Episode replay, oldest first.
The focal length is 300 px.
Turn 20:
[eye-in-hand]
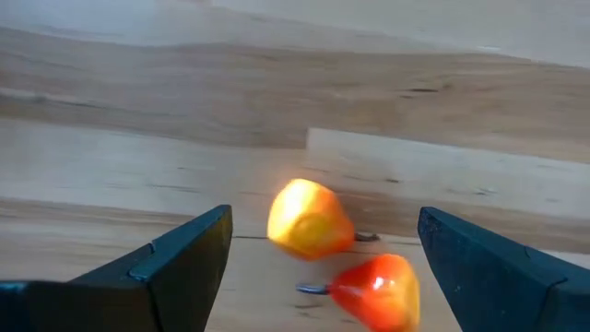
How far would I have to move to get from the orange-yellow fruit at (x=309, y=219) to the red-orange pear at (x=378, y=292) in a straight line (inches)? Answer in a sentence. It's about 1.6 inches.
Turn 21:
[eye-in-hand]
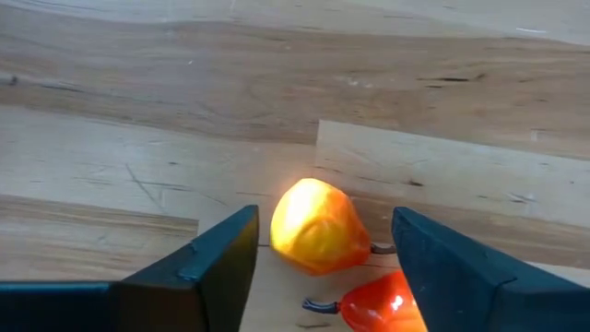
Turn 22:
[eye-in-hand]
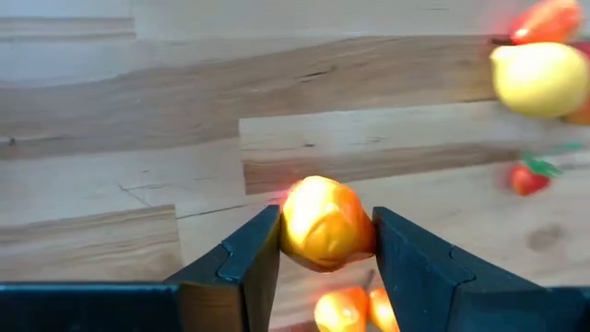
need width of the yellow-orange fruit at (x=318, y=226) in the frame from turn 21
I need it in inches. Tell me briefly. Probably around 1.4 inches.
